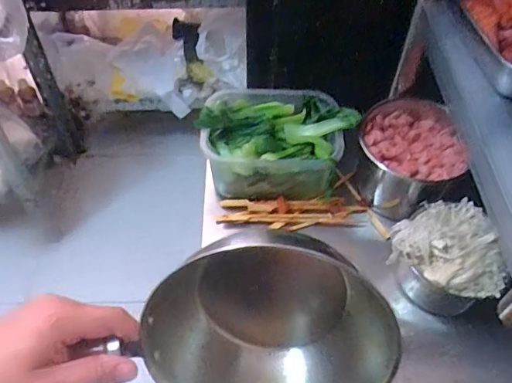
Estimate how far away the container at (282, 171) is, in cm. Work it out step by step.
Edge pixels: (199, 144), (344, 144)
Real size ≈ 20.6 cm
Apparent size = 344 - 199 = 145 px
Focal length ≈ 470 px
Distance = focal length × real size / apparent size = 470 × 20.6 / 145 = 66.8 cm
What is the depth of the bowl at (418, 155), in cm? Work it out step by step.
Edge pixels: (400, 97), (400, 220)
Real size ≈ 17.5 cm
Apparent size = 220 - 97 = 123 px
Distance = focal length × real size / apparent size = 470 × 17.5 / 123 = 66.9 cm
